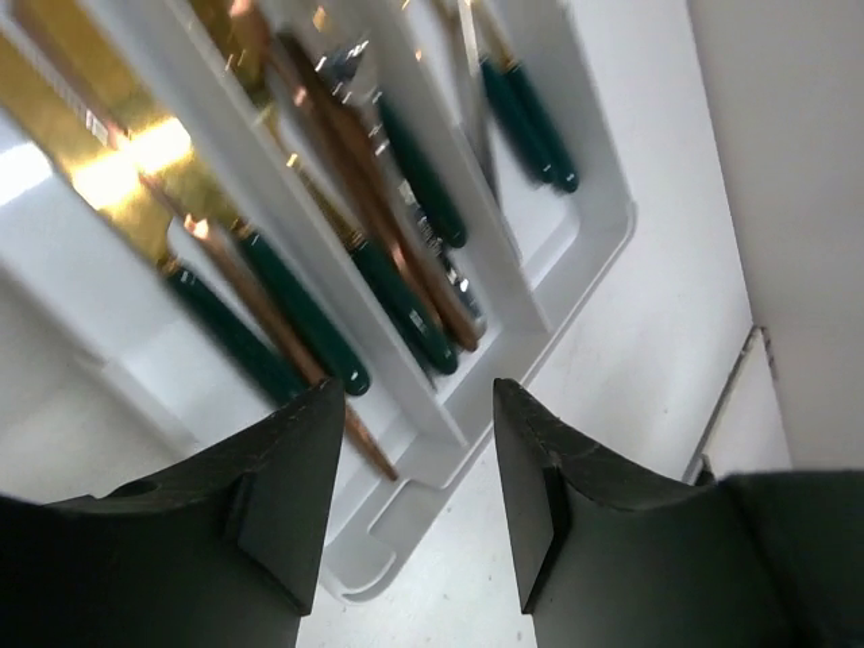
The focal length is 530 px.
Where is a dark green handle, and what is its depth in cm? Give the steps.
Location: (299, 307)
Opposite edges: (243, 239), (365, 392)
Size in pixels = √((365 − 243)² + (392 − 239)²) = 196 px
Physical size ≈ 8.0 cm
Distance = focal length × physical size / size in pixels = 530 × 8.0 / 196 = 21.6 cm
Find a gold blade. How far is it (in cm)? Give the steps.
Location: (100, 174)
Opposite edges: (60, 171), (94, 138)
Size in pixels = √((94 − 60)² + (171 − 138)²) = 47 px
Physical size ≈ 1.4 cm
Distance = focal length × physical size / size in pixels = 530 × 1.4 / 47 = 15.8 cm
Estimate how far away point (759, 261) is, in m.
0.567
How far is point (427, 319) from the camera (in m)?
0.247
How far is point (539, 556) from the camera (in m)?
0.084
